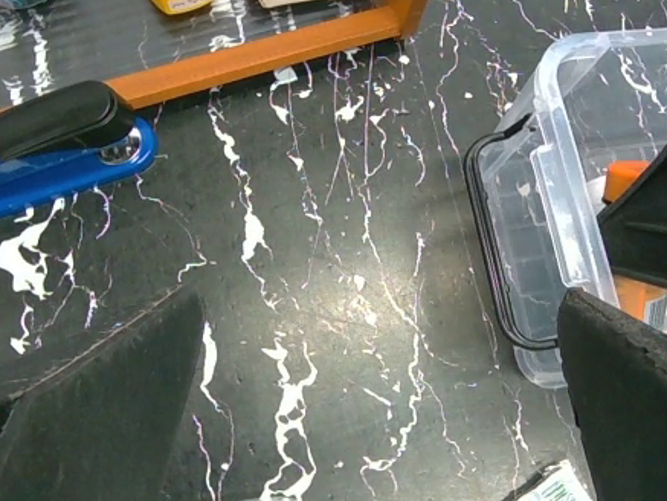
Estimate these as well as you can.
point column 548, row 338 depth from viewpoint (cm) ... 34
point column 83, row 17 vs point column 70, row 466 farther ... point column 83, row 17
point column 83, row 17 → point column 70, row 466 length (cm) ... 36
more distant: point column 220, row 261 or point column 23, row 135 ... point column 220, row 261
